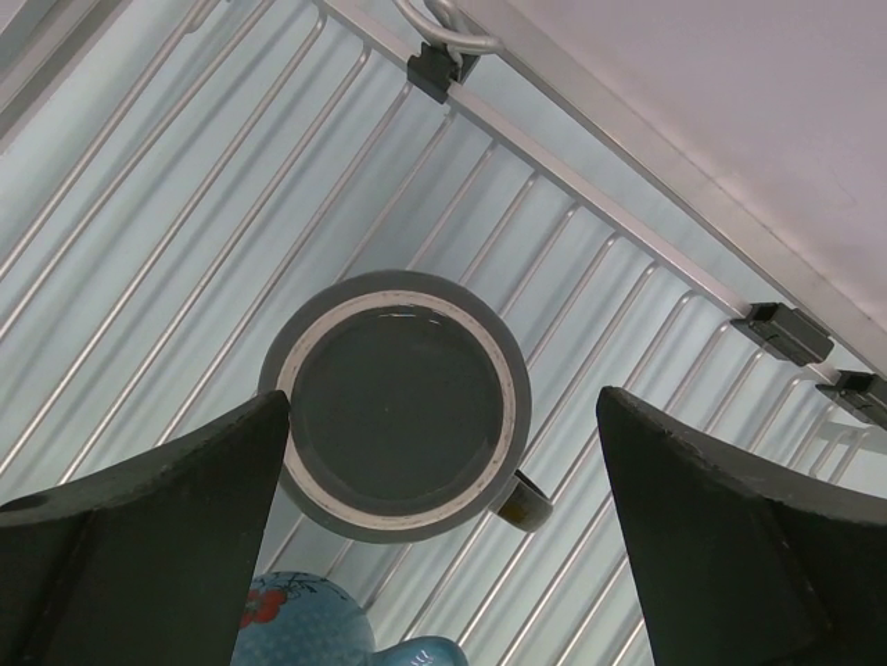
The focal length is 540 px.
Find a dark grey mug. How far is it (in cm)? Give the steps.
Position in the image: (402, 373)
Opposite edges: (374, 272), (422, 538)
Size in the image = √((422 − 374)² + (538 − 272)²) = 270 px
Physical size ≈ 8.3 cm
Distance = focal length × physical size / size in the image = 540 × 8.3 / 270 = 16.6 cm
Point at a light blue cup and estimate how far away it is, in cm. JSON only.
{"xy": [300, 620], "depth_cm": 21.3}
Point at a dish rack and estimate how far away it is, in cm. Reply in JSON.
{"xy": [239, 156], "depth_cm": 27.6}
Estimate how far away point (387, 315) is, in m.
0.162
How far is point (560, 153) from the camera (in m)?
0.300
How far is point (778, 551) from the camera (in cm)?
6.4
